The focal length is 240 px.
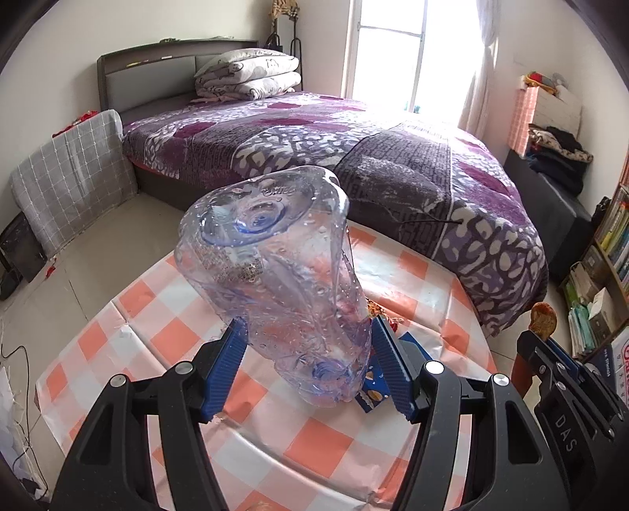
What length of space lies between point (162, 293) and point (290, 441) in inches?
10.99

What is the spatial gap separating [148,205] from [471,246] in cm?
127.4

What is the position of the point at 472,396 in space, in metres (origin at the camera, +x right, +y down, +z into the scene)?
(0.056, 0.047, 0.060)

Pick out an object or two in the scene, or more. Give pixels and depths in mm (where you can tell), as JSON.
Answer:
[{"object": "crushed clear plastic bottle", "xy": [275, 283]}, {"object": "bench", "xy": [165, 315], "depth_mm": 301}]

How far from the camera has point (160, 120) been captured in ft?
3.132

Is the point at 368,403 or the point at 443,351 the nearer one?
the point at 368,403

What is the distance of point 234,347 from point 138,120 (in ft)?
5.448

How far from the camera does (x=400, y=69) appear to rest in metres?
1.708

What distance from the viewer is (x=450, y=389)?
0.197 feet

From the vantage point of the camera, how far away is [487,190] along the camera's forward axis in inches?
19.44

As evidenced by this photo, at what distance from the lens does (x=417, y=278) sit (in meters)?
0.384

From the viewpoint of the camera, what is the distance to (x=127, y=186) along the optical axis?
97.4 cm

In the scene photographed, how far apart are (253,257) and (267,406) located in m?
0.221

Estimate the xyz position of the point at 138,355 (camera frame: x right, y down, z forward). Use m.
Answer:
(-0.231, 0.129, 0.248)

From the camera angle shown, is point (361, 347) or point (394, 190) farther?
point (394, 190)

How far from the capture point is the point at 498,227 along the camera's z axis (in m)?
0.382

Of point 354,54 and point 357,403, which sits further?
point 354,54

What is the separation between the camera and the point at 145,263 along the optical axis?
72.1 cm
